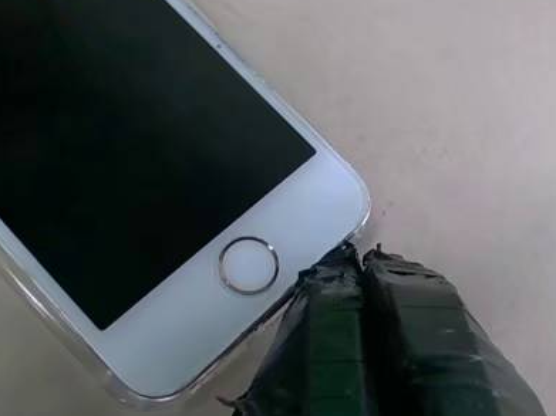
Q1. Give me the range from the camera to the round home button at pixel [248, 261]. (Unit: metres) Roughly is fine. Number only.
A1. 0.10

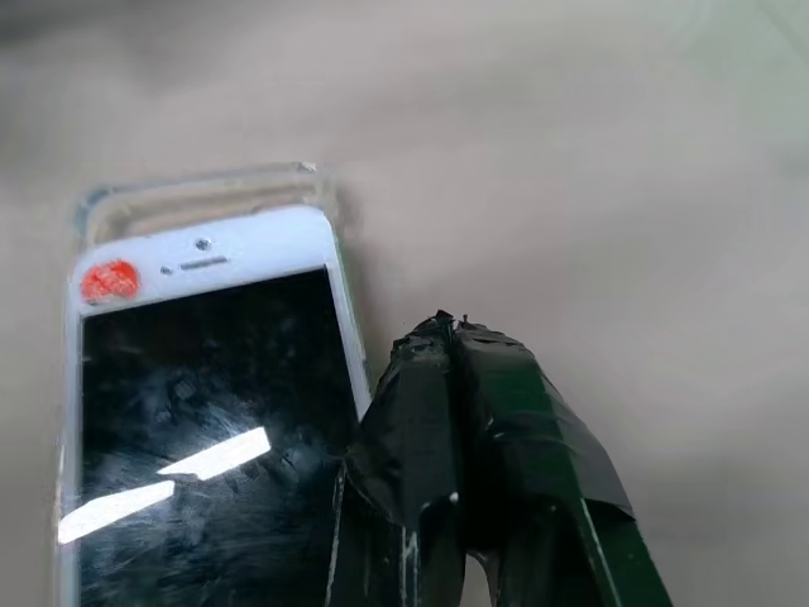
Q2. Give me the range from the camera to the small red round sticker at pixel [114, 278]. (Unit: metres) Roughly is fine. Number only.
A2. 0.11

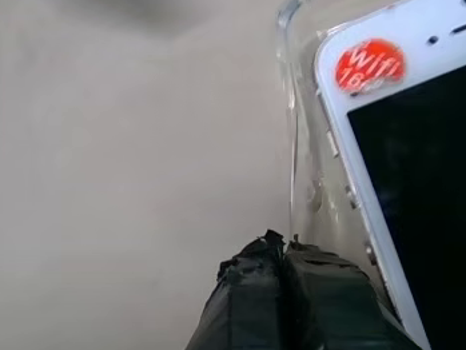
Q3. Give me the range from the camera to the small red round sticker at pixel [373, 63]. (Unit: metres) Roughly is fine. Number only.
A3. 0.10

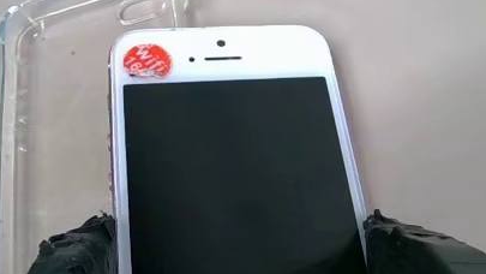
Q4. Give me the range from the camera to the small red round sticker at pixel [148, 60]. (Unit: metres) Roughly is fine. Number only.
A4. 0.12

